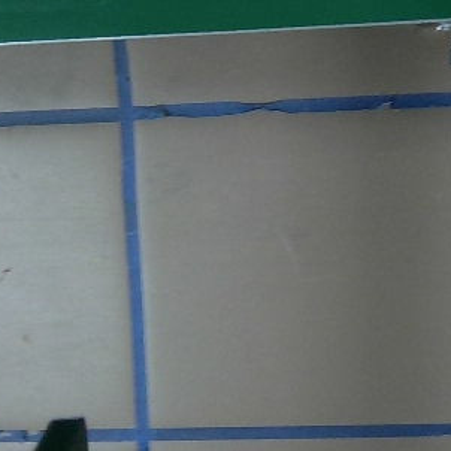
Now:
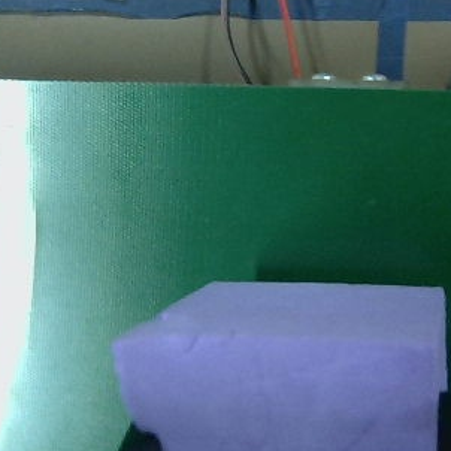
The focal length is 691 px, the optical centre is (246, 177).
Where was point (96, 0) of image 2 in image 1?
out of view
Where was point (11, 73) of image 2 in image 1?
out of view
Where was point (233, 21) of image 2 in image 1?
out of view
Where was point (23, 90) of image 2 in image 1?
out of view
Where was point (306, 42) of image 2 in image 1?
out of view
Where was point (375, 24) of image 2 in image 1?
out of view
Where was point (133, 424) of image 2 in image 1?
on the gripper
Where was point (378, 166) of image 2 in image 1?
out of view
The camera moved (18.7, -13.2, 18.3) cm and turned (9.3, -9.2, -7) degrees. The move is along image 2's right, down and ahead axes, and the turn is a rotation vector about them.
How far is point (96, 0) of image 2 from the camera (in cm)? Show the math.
Same point in image 1: out of view, so can't triangulate
Estimated depth ≈ 28.6 cm
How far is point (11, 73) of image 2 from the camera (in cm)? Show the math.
Same point in image 1: out of view, so can't triangulate
Estimated depth ≈ 29.5 cm
